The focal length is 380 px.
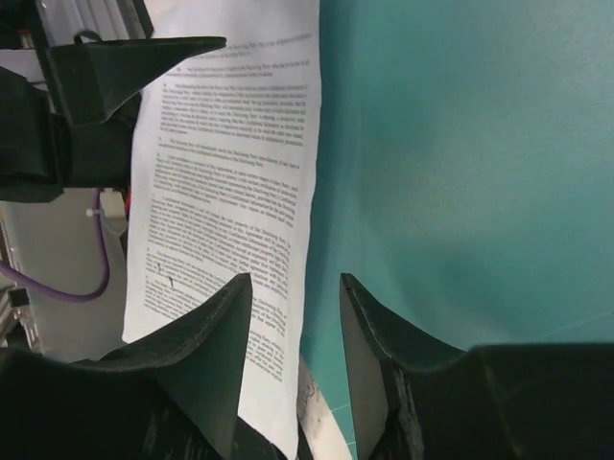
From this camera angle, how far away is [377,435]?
70mm

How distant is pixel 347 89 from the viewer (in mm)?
201

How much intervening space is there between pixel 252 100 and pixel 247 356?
182 mm

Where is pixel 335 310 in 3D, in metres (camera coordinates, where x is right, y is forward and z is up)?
(0.015, 0.221, -0.046)

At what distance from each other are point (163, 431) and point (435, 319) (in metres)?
0.15

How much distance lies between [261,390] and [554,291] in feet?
0.66

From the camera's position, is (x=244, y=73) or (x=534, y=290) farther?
(x=244, y=73)

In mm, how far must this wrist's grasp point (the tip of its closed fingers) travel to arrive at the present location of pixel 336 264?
72

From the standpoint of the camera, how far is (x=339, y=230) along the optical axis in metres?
0.21

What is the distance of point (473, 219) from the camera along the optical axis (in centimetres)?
16.6

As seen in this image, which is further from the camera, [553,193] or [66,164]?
[66,164]

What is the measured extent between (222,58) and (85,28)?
25.3 centimetres

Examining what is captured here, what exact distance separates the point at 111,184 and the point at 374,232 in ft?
0.83

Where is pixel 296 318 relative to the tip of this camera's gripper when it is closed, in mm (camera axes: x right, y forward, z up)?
(-2, 93, -36)

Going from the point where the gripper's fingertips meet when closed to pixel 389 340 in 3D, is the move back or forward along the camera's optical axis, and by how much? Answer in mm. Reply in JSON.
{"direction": "back", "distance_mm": 69}

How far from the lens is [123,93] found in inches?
5.41

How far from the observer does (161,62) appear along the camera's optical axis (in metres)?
0.16

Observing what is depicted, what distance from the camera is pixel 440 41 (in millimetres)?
167

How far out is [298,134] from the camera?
22.7 cm

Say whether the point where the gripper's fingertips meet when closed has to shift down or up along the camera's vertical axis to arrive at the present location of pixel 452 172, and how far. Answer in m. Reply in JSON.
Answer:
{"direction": "up", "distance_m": 0.046}

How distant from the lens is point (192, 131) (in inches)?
11.77

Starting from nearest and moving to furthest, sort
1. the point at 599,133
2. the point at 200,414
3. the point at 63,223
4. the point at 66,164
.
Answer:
the point at 200,414
the point at 599,133
the point at 66,164
the point at 63,223

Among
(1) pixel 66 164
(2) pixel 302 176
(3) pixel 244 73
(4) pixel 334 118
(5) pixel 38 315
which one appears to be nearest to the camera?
(4) pixel 334 118

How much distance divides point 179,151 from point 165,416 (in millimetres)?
282

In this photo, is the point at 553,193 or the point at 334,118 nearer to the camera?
the point at 553,193

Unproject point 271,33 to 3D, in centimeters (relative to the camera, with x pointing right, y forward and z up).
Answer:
(-2.4, 23.3, 12.4)

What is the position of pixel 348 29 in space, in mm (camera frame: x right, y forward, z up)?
(21, 197, 107)
